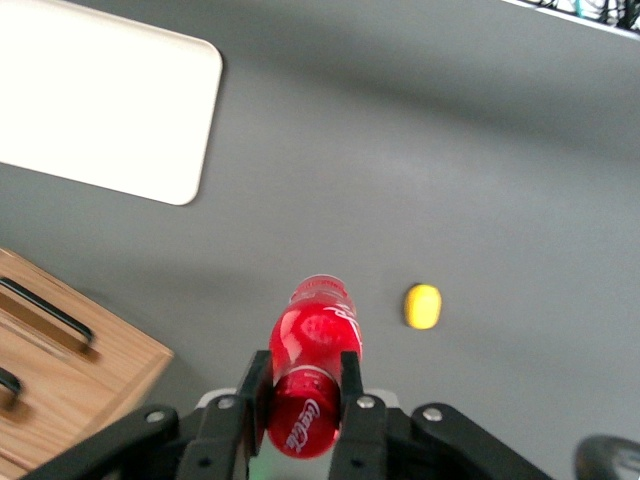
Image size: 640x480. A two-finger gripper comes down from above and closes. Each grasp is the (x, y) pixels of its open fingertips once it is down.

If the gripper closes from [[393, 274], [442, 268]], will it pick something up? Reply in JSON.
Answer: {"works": false, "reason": "misses"}

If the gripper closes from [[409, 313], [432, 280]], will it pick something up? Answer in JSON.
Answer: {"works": false, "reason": "finger_hits_object"}

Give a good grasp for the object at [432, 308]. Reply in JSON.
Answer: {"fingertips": [[402, 320], [438, 288]]}

